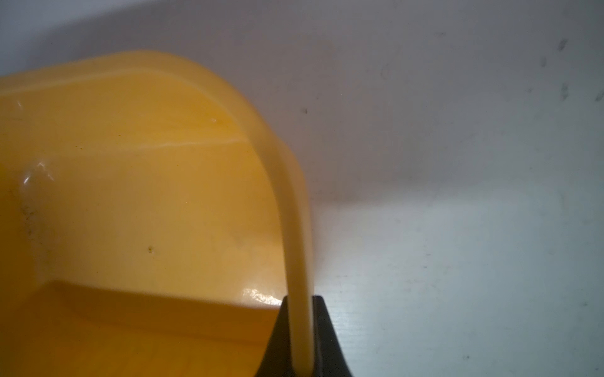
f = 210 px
Question: If I'm looking through this camera, how far away is the spot at (349, 54)?
Answer: 0.136m.

Question: How far off is the plain white desktop located at (457, 261) from whoever took this picture?
Answer: 0.137m.

Question: Can you tell how far the spot at (190, 318) is from the camera?
Answer: 0.148m.

Question: How far into the scene is the spot at (466, 203), counting from the camera?
Answer: 0.133m.

Question: how far the plain white desktop located at (457, 261) from the spot at (349, 54)
Answer: 0.143m.

